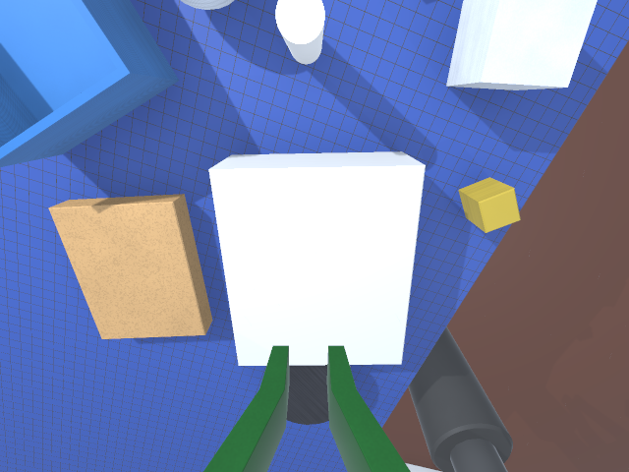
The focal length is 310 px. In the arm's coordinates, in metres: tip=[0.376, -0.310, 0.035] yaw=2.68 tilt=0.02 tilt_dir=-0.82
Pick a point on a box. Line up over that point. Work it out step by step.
Box: pixel (318, 253)
Where the gripper would land: (311, 242)
Error right in the picture ~ 0.005 m
Error up in the picture ~ -0.008 m
Picture right, in the arm's axes = (cos(yaw), sin(yaw)) = (cos(2.68), sin(2.68)) = (-0.895, 0.445)
Picture up, in the arm's axes = (-sin(yaw), cos(yaw)) = (-0.445, -0.895)
Move = error right * picture right + error up * picture up = 0.005 * (-0.895, 0.445) + (-0.008) * (-0.445, -0.895) = (-0.001, 0.009) m
Target = tip + move = (0.376, -0.310) + (-0.001, 0.009) = (0.375, -0.301) m
Distance to move = sqrt((-0.001)**2 + 0.009**2) = 0.009 m
Lined up before moving (within 0.02 m)? 0.009 < 0.02, so yes
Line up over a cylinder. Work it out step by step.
Cylinder: pixel (302, 28)
Where the gripper would land: (311, 242)
Error right in the picture ~ -0.006 m
Error up in the picture ~ 0.115 m
Picture right, in the arm's axes = (cos(yaw), sin(yaw)) = (cos(2.68), sin(2.68)) = (-0.895, 0.445)
Picture up, in the arm's axes = (-sin(yaw), cos(yaw)) = (-0.445, -0.895)
Move = error right * picture right + error up * picture up = -0.006 * (-0.895, 0.445) + 0.115 * (-0.445, -0.895) = (-0.046, -0.106) m
Target = tip + move = (0.376, -0.310) + (-0.046, -0.106) = (0.330, -0.416) m
Distance to move = sqrt((-0.046)**2 + (-0.106)**2) = 0.116 m
Lined up before moving (within 0.02 m)? 0.116 >= 0.02, so no
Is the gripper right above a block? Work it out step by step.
Block: pixel (489, 205)
Where the gripper would land: (311, 242)
Error right in the picture ~ 0.123 m
Error up in the picture ~ 0.021 m
Picture right, in the arm's axes = (cos(yaw), sin(yaw)) = (cos(2.68), sin(2.68)) = (-0.895, 0.445)
Picture up, in the arm's axes = (-sin(yaw), cos(yaw)) = (-0.445, -0.895)
Move = error right * picture right + error up * picture up = 0.123 * (-0.895, 0.445) + 0.021 * (-0.445, -0.895) = (-0.119, 0.036) m
Target = tip + move = (0.376, -0.310) + (-0.119, 0.036) = (0.257, -0.274) m
Distance to move = sqrt((-0.119)**2 + 0.036**2) = 0.124 m
Lined up (within 0.02 m)? 0.124 >= 0.02, so no
